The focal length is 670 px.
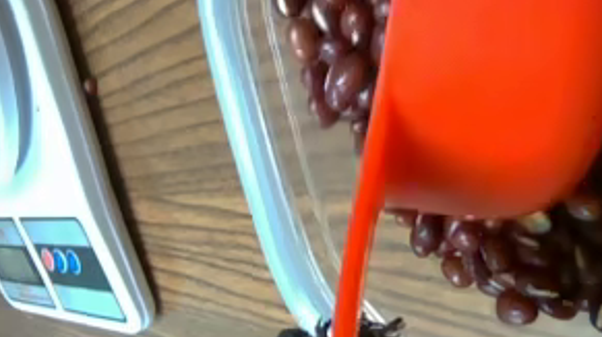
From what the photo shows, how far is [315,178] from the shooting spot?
0.221 m

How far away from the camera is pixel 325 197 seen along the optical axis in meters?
0.221

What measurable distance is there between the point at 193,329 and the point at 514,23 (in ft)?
0.832

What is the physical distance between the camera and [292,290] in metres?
0.128

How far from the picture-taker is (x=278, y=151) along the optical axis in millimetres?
126

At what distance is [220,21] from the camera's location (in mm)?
118

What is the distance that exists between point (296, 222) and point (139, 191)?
19.1 cm

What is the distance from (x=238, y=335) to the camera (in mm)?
285

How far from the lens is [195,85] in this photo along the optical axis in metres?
0.254

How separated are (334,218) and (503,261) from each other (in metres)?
0.101

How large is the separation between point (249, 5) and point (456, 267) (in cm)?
6.5

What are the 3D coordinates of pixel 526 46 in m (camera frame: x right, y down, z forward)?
(0.030, -0.016, 0.086)

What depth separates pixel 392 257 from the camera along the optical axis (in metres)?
0.211

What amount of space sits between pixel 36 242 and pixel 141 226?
71 millimetres

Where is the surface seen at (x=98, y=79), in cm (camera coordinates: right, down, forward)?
(-8.9, -4.0, 30.0)

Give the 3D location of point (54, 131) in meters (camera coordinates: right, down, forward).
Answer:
(-0.104, -0.016, 0.294)

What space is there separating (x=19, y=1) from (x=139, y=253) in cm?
12.4

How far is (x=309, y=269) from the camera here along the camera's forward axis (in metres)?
0.128
